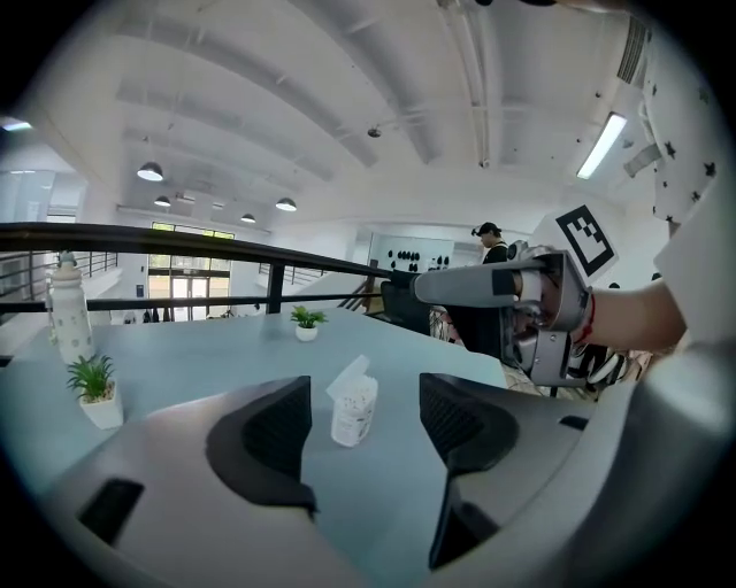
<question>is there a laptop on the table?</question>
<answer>No, no laptop there.</answer>
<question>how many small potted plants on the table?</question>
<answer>Two.</answer>
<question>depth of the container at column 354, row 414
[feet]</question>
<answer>roughly 0.6 ft</answer>
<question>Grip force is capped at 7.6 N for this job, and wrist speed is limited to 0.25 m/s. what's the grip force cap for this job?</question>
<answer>The grip force cap is 7.6 N.</answer>
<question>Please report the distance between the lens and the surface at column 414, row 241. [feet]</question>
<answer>roughly 16.3 ft</answer>
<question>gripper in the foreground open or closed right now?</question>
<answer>Open.</answer>
